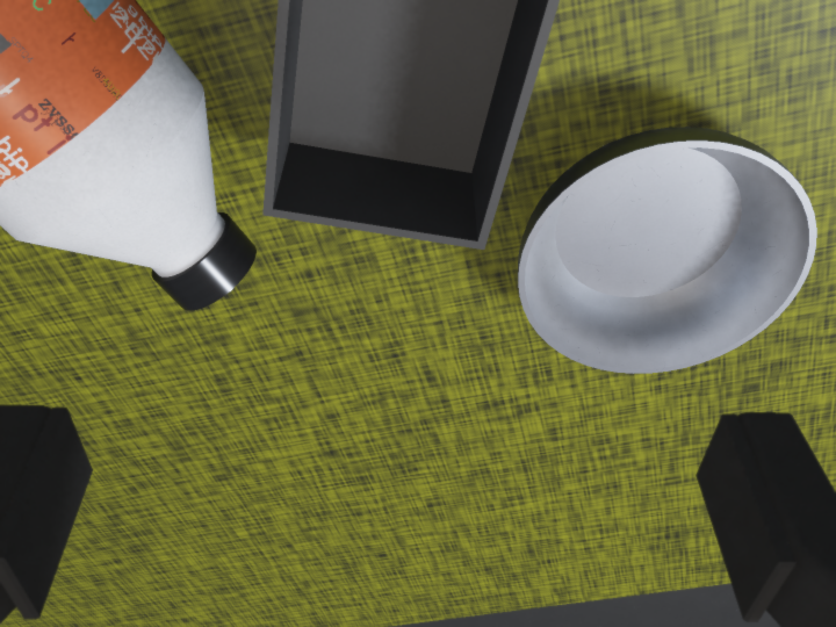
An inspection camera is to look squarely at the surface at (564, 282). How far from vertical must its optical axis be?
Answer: 40 deg
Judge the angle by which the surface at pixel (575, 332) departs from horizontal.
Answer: 70 deg
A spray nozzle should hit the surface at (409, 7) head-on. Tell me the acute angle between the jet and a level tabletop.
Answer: 90 deg
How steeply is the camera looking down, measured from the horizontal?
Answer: 49 deg
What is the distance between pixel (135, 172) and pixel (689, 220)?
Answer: 18 centimeters
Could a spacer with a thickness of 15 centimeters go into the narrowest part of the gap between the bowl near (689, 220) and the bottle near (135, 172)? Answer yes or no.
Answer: no
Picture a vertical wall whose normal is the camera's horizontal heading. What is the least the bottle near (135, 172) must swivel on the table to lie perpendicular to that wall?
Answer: 30 deg
